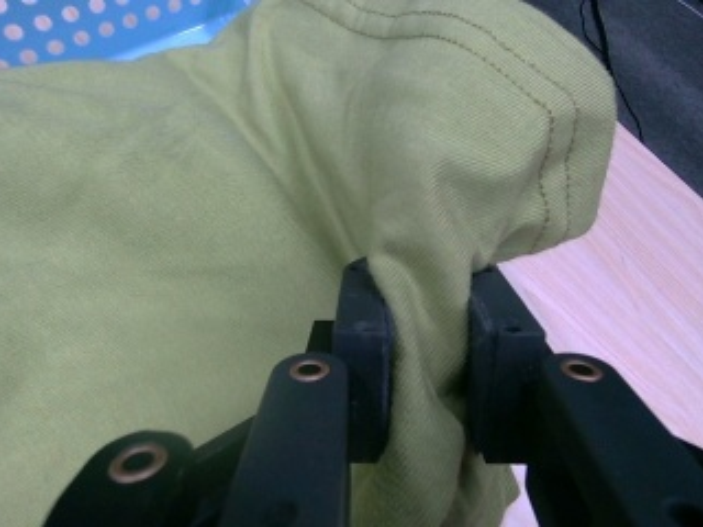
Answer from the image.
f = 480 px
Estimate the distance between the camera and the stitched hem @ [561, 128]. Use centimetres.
8.3
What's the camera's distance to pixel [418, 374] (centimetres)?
7.7
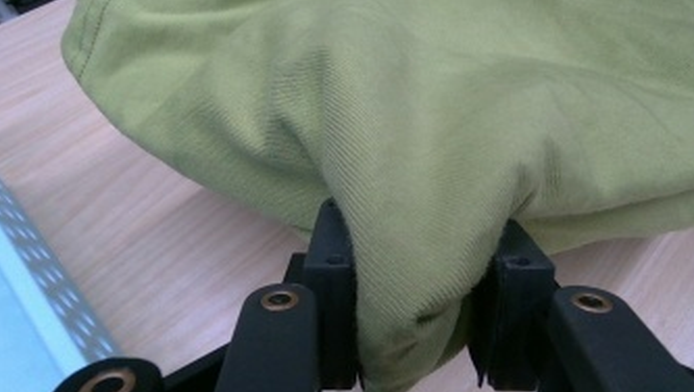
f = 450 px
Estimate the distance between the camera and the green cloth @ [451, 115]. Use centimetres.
9.4
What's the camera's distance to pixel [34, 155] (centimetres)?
27.5
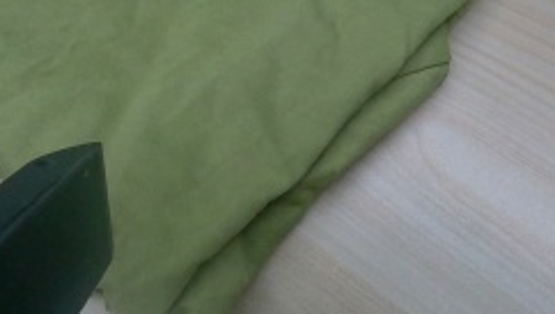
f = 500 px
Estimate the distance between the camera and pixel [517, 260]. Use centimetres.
18.3
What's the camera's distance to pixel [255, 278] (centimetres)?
18.3
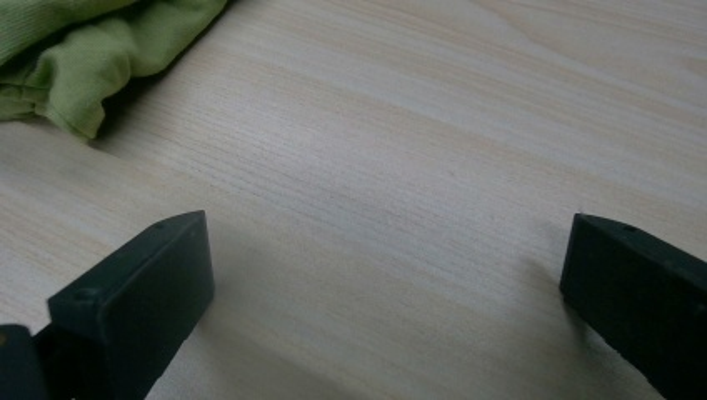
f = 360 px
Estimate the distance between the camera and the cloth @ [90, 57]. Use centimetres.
10.2
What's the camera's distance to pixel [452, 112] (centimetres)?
12.3
